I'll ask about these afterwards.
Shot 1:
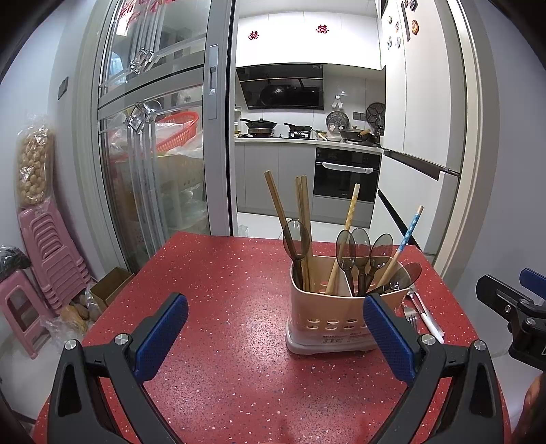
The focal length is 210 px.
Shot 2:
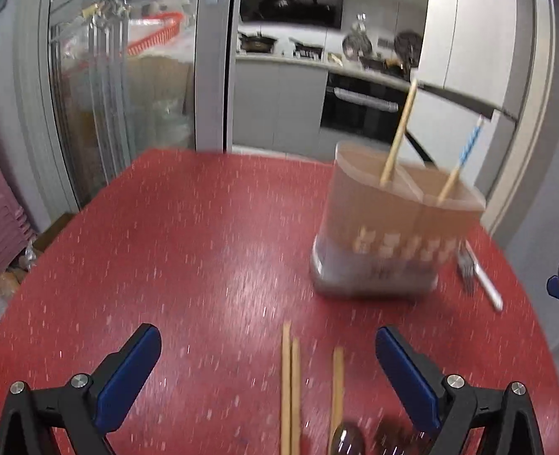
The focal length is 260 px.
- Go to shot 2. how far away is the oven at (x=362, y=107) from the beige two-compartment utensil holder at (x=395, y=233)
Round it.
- 177 centimetres
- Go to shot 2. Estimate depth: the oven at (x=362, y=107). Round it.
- 166 centimetres
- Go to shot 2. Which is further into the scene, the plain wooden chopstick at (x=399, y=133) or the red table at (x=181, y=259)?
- the red table
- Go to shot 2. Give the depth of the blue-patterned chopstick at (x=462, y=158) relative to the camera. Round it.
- 23 centimetres
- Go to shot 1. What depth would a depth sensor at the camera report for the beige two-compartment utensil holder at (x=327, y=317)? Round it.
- 23 centimetres
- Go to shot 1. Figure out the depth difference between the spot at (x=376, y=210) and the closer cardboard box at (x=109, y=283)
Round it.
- 49 centimetres
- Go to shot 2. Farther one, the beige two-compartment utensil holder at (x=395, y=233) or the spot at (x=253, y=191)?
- the spot at (x=253, y=191)
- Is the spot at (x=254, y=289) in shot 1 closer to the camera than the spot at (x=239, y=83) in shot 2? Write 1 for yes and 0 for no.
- 1
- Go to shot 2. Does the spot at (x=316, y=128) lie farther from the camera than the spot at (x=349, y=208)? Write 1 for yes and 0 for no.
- 1
